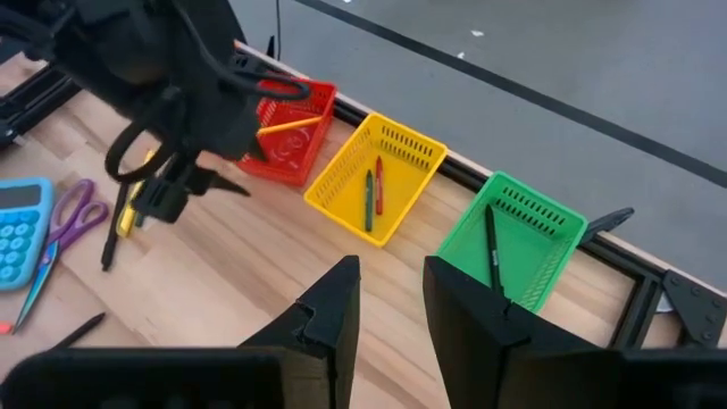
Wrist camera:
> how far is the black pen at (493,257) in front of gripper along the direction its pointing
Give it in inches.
Around 11.4 inches
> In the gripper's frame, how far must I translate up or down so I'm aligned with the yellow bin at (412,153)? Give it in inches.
Down by 2.0 inches
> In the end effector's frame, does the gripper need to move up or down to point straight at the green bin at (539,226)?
Down
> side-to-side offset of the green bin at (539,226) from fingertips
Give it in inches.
Right by 8.0 inches
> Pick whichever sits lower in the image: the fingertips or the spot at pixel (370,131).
The fingertips
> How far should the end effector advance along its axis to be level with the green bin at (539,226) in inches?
Around 12.3 inches
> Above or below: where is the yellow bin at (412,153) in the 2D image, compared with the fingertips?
Above
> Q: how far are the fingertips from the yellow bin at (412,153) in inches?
Around 15.6 inches
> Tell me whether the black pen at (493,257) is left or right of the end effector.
Right
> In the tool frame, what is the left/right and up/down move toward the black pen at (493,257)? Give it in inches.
Right by 5.7 inches, then down by 6.0 inches
